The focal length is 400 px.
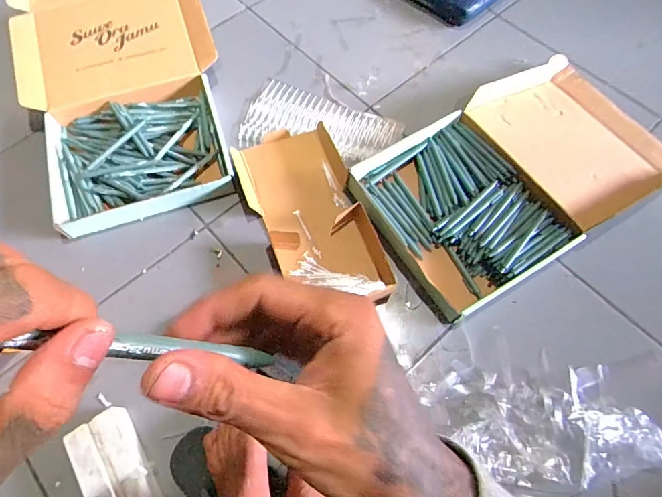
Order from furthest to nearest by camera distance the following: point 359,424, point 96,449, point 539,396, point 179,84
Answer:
1. point 179,84
2. point 539,396
3. point 96,449
4. point 359,424

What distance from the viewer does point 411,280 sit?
0.661 meters

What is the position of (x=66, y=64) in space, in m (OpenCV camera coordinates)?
(-0.510, -0.354, 0.751)

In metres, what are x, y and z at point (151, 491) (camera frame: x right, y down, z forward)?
(-0.232, 0.313, 0.510)

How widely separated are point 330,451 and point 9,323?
11.7 centimetres

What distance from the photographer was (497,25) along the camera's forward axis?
2.970 feet

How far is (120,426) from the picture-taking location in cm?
52.6

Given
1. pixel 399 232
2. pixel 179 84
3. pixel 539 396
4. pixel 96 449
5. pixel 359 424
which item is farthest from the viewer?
pixel 179 84

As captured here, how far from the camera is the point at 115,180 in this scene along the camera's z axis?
687 millimetres

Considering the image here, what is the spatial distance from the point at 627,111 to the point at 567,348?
1.673 feet

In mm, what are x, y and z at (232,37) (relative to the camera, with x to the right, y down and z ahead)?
(-212, -453, 855)

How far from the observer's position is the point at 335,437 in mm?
157

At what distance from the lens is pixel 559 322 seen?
642 millimetres

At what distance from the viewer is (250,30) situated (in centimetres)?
87.1

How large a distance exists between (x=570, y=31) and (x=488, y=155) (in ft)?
1.278

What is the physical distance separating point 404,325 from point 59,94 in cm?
75.4

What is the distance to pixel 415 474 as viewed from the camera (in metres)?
0.167

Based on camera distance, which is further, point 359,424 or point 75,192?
point 75,192

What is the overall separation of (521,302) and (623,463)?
0.236 m

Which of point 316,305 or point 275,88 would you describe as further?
point 275,88

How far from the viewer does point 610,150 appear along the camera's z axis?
73.0 cm

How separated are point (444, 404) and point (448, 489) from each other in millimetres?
447

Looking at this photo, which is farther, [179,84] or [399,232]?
[179,84]
